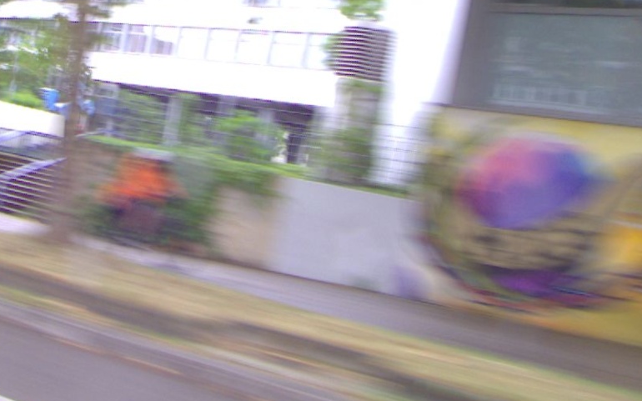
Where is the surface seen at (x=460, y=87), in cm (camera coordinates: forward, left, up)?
(1409, -218, 177)

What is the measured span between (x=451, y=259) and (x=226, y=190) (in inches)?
185

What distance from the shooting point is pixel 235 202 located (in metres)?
16.2

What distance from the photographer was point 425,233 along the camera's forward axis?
14077 mm

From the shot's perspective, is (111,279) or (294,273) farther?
(294,273)

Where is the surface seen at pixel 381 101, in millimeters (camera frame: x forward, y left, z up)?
(18116, -1203, 2048)

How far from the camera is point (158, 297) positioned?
7.62 meters

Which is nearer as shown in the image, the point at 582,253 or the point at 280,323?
the point at 280,323

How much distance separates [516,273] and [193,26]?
48.0 metres

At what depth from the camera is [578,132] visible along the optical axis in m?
13.2

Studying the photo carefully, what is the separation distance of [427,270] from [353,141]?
4559mm

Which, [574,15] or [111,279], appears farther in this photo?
[574,15]

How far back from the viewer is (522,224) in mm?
13432

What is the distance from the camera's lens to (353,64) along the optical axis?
17999 mm

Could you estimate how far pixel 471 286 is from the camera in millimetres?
13661

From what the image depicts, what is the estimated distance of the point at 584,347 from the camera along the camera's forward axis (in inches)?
446

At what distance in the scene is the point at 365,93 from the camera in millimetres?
17951

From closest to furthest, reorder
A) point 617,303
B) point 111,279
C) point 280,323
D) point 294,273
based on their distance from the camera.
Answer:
point 280,323 → point 111,279 → point 617,303 → point 294,273

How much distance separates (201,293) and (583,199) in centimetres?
681

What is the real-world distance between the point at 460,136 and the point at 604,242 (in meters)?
2.57

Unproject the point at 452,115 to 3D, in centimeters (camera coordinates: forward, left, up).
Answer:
(1406, -204, 133)

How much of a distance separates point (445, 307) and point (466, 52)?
13.0 ft

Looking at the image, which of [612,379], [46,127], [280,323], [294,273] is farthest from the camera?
[46,127]
